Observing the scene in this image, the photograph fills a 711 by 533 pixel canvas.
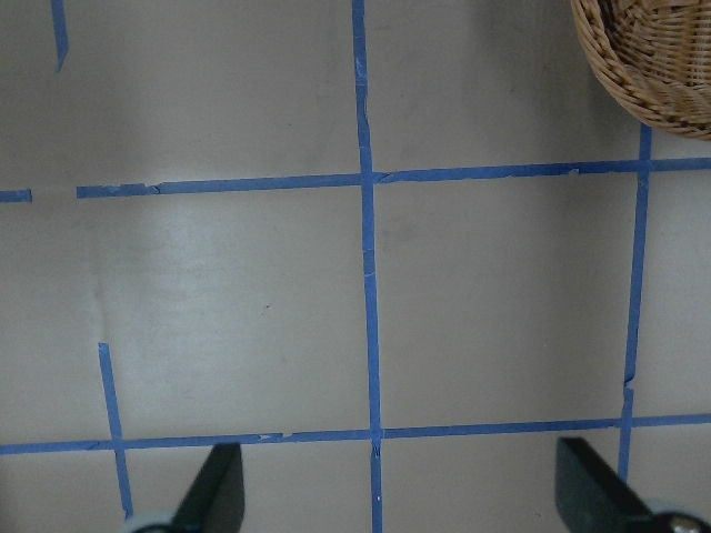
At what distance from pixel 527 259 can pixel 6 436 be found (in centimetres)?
51.4

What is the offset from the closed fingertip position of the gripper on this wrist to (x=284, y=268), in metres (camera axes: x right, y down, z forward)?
(-0.079, -0.056, 0.293)

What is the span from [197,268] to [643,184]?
394mm

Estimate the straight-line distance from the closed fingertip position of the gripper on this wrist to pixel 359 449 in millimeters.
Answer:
350

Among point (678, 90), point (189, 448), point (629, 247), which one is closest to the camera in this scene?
point (678, 90)

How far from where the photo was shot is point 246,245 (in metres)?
0.449

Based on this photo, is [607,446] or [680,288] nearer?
[680,288]

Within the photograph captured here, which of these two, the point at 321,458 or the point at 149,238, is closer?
the point at 149,238

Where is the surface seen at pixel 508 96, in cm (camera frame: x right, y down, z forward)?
(12.1, -13.8, 42.4)

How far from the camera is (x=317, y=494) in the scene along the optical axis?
49.8 cm

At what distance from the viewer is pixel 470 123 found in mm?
429

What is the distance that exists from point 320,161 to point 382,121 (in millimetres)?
62

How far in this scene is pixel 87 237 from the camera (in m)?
0.447

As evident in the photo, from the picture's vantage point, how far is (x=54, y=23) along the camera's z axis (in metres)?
0.412

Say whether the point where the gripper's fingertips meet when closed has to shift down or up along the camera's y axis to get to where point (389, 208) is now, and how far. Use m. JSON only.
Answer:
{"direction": "up", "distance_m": 0.107}

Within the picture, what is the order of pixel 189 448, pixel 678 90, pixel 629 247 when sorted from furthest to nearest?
pixel 189 448, pixel 629 247, pixel 678 90

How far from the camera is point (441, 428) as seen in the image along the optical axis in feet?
1.591

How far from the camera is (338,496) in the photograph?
49.9cm

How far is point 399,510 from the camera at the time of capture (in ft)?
1.647

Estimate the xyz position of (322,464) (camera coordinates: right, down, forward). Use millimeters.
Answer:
(-38, 193, 492)

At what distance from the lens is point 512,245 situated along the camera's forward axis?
45.0cm

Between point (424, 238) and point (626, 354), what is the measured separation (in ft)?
0.711

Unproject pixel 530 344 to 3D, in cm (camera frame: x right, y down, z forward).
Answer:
(15.3, 7.5, 46.8)

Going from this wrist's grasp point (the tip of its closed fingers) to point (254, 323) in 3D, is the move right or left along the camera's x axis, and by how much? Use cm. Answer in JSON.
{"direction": "left", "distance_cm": 10.8}

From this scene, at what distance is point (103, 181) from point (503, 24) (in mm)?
357

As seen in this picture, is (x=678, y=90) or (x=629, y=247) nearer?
(x=678, y=90)

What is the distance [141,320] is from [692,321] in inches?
19.66
